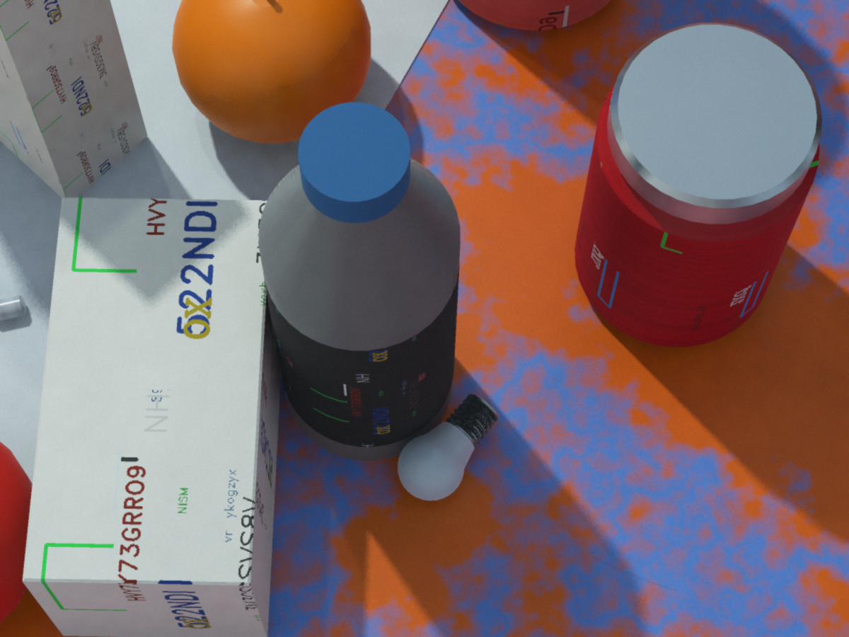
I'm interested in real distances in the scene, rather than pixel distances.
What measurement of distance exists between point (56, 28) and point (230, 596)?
0.188 meters

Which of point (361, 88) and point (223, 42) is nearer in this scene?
point (223, 42)

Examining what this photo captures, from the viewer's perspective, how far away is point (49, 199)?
68.4cm

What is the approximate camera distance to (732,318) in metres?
0.644

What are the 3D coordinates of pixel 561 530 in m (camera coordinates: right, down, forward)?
(0.047, 0.072, 0.638)

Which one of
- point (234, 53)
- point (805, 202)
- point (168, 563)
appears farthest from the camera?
point (805, 202)

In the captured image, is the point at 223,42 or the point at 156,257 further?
the point at 223,42

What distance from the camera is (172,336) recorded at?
23.08 inches

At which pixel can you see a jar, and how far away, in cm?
[695, 182], 56.3 cm

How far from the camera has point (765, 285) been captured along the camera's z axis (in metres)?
0.641

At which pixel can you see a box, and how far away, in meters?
(156, 423), 0.575 meters

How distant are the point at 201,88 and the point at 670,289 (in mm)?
178

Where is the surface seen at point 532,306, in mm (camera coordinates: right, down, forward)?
(39, -4, 670)

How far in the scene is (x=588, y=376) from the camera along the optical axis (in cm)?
65.9

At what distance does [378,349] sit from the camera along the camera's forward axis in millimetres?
552

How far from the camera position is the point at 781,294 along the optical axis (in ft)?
2.205

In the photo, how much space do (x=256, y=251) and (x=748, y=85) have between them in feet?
0.535

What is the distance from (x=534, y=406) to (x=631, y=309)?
0.161ft

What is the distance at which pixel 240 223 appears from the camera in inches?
23.68
